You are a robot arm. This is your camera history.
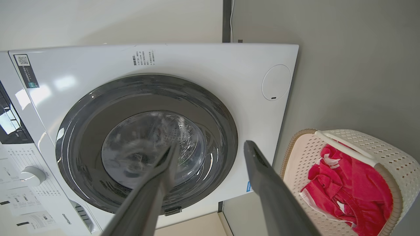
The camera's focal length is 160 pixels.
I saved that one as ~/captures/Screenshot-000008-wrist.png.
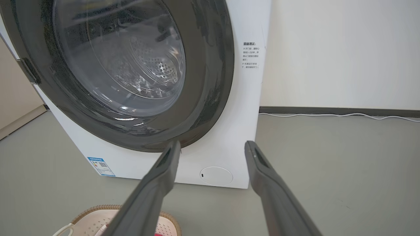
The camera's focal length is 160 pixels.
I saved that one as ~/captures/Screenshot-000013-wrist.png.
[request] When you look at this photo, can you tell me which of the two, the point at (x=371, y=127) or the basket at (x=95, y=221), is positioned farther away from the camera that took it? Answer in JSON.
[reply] {"answer": "point at (x=371, y=127)"}
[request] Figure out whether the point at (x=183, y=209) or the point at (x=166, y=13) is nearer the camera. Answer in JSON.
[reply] {"answer": "point at (x=166, y=13)"}
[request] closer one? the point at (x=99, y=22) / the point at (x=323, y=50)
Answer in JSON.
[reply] {"answer": "point at (x=99, y=22)"}
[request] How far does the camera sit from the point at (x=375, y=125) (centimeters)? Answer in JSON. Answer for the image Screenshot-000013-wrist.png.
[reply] {"answer_cm": 76.3}
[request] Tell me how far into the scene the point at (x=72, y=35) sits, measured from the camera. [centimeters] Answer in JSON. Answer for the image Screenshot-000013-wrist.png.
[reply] {"answer_cm": 34.0}
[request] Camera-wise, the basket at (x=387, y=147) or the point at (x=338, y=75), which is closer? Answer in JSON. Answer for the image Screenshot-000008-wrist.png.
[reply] {"answer": "basket at (x=387, y=147)"}
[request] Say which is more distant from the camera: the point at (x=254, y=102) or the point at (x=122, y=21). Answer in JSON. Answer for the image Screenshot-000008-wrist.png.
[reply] {"answer": "point at (x=122, y=21)"}
